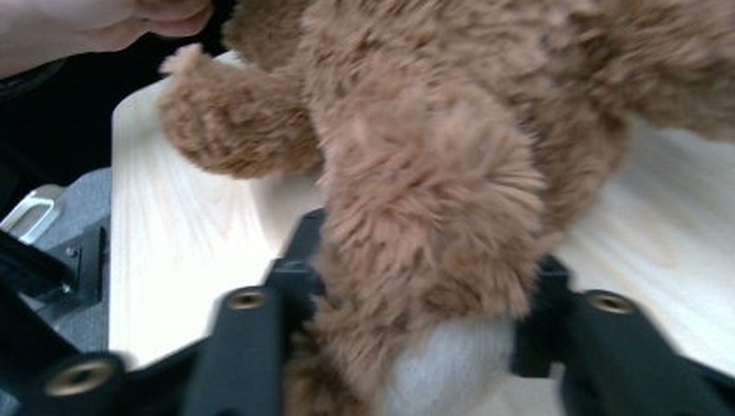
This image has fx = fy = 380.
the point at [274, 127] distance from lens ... 17 cm.
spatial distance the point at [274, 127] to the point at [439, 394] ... 14 cm.
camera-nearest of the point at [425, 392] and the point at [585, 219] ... The point at [425, 392].
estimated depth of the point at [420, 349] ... 7 cm.
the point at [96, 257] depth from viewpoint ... 116 cm.
